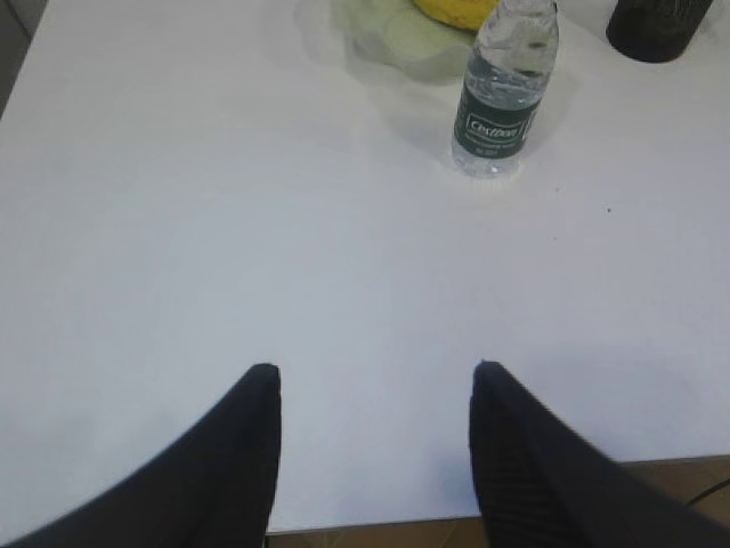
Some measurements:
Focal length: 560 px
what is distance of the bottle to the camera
about 37.7 centimeters
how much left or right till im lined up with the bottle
right 9.7 centimeters
